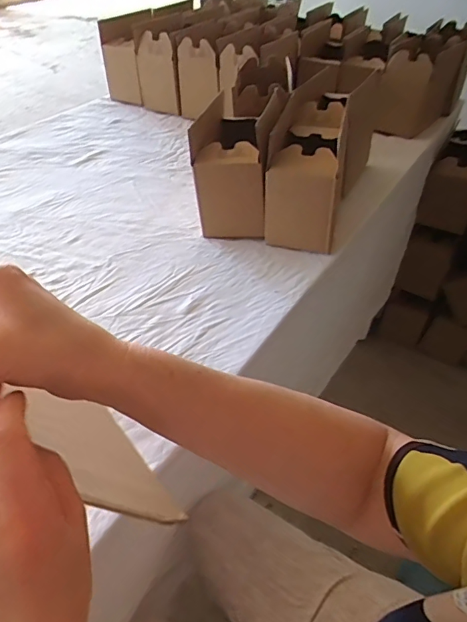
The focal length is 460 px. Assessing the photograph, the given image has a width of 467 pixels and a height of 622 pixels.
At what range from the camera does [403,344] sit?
152.2cm

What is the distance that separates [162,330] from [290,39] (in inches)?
36.59

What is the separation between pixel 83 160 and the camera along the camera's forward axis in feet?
3.34

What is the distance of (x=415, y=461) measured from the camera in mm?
321

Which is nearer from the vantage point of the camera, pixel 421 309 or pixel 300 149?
pixel 300 149

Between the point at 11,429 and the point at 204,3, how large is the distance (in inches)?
65.31

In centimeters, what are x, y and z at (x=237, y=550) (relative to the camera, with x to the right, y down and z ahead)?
(0.5, 33.3, 64.2)

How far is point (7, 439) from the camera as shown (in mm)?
221

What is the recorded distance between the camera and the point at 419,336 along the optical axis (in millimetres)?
1501

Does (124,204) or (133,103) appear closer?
(124,204)

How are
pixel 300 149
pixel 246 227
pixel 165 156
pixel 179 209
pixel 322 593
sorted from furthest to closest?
pixel 165 156 > pixel 179 209 > pixel 246 227 > pixel 300 149 > pixel 322 593

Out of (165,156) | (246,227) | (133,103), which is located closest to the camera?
(246,227)

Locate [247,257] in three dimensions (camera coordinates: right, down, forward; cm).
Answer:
(2.2, -8.6, 74.6)

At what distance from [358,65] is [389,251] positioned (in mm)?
476

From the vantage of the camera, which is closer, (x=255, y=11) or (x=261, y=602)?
(x=261, y=602)

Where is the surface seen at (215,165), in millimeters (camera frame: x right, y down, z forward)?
(-28, -227, 721)

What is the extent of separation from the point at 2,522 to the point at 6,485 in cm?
1.6

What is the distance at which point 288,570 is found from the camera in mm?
580

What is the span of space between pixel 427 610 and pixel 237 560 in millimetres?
369

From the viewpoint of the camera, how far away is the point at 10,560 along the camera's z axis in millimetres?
205

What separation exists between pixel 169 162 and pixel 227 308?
50.2 cm

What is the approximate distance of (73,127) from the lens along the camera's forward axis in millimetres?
1136

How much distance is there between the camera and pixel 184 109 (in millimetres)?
1223
